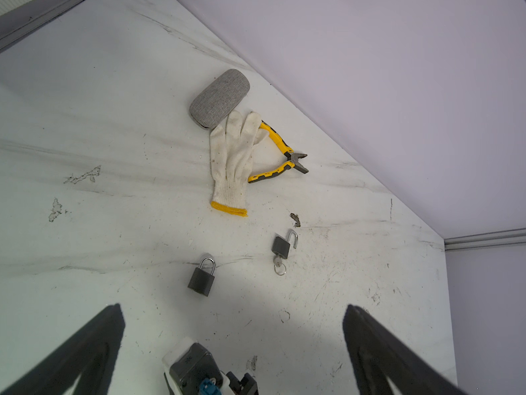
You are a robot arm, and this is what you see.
### For the fingertips, which is closer: the yellow-handled pliers at 293,156 or the white glove at 231,143?
The white glove.

### For the fingertips, which is closer: the grey fabric case at 216,102 or the padlock at 200,284?
The padlock.

